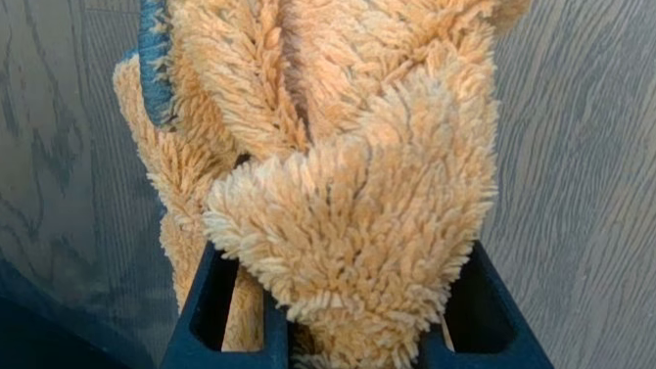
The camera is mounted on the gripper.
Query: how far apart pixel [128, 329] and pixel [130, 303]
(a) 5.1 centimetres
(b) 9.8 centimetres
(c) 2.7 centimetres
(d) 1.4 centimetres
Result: c
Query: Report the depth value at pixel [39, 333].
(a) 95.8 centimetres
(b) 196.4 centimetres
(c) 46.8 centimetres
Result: c
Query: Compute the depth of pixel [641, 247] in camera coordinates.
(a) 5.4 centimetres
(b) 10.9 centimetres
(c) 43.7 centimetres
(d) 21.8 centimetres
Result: c
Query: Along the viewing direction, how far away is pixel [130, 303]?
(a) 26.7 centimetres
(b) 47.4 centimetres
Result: b
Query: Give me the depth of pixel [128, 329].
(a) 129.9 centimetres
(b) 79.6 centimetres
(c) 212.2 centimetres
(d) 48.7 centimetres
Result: d
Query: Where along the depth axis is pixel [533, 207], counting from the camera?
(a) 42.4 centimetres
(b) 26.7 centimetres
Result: a
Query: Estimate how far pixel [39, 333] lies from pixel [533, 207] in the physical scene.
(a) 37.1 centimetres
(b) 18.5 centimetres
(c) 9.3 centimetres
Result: a
